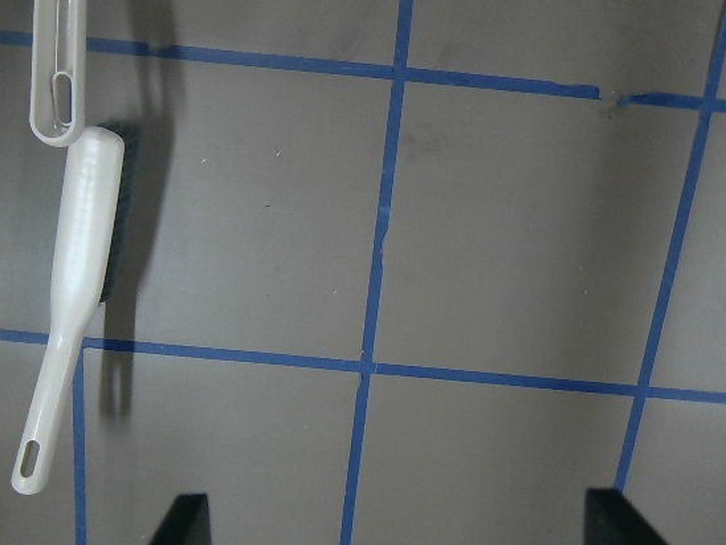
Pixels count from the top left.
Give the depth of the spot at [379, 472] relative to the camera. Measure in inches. Somewhere near 21.2 in.
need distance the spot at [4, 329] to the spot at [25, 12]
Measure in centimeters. My estimate is 24.9 cm.
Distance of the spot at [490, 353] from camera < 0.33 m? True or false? False.
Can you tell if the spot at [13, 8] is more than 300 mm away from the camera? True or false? True.
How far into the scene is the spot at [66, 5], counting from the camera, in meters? I'd estimate 0.373 m.
